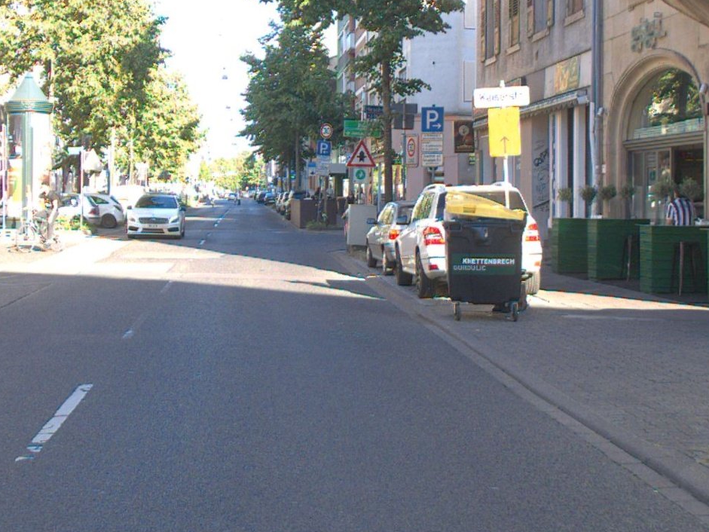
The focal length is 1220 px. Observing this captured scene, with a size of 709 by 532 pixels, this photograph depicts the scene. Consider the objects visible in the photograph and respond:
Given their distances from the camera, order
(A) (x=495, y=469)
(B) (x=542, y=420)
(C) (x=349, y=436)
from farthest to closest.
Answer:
(B) (x=542, y=420)
(C) (x=349, y=436)
(A) (x=495, y=469)

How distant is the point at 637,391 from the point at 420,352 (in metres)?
2.98

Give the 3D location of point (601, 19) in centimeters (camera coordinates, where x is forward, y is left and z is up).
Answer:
(2412, -486, 462)

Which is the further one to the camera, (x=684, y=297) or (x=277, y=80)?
(x=277, y=80)

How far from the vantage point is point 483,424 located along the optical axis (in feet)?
28.4

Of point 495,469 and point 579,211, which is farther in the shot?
point 579,211

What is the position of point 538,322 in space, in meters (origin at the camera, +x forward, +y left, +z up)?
(15.20, -2.25, -0.65)

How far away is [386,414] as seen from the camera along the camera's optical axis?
351 inches

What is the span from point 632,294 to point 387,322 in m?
4.67

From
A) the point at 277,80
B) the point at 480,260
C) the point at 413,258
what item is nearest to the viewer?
the point at 480,260

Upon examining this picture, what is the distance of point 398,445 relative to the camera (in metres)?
7.76

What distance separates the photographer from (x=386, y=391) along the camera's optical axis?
9.84 metres

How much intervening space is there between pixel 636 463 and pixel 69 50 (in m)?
39.3

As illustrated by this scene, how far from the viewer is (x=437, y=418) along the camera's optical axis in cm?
880

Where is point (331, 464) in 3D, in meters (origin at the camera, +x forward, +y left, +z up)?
(7.21, 0.14, -1.11)

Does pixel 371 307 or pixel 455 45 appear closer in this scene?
pixel 371 307

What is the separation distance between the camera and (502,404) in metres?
9.59

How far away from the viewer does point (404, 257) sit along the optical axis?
21267 millimetres

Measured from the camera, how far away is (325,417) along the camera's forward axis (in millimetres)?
8667

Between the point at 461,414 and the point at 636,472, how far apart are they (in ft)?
6.36

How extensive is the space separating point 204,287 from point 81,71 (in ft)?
83.5

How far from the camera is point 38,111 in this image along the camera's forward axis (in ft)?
135

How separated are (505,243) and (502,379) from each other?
15.6ft
